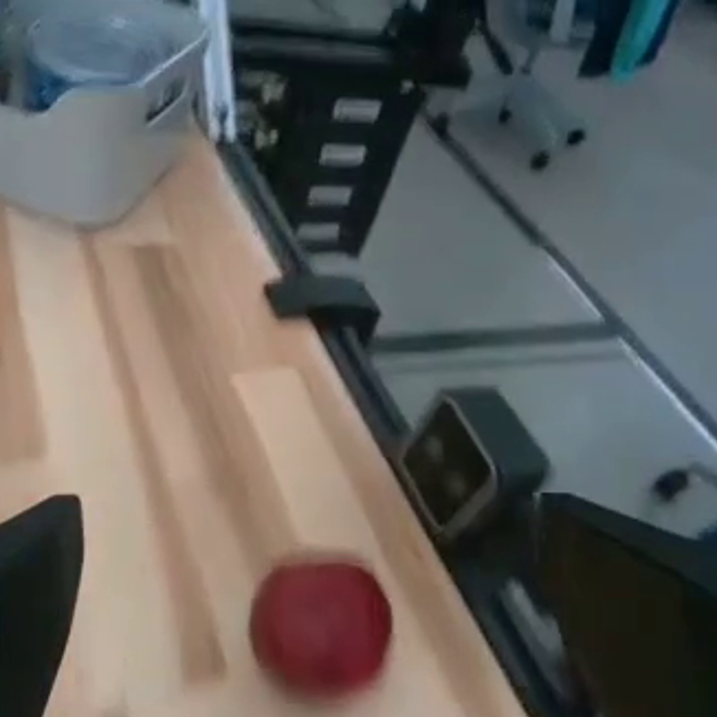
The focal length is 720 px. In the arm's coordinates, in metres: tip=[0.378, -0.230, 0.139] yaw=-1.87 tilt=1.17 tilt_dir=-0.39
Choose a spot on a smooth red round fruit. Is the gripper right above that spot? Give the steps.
Smooth red round fruit: pixel (322, 612)
Where the gripper would land: below the image
Error right in the image ≈ 0.032 m
Error up in the image ≈ 0.049 m
Image right, in the arm's axes = (cos(yaw), sin(yaw)) = (cos(-1.87), sin(-1.87)) = (-0.295, -0.956)
Image up, in the arm's axes = (-sin(yaw), cos(yaw)) = (0.956, -0.295)
Move = error right × image right + error up × image up = 0.032 × (-0.295, -0.956) + 0.049 × (0.956, -0.295) = (0.037, -0.045) m
Goal = tip + move = (0.378, -0.230) + (0.037, -0.045) = (0.415, -0.275) m
Length of the move = √(0.037² + (-0.045)²) = 0.058 m
Lined up (within 0.02 m)? 0.058 ≥ 0.02, so no
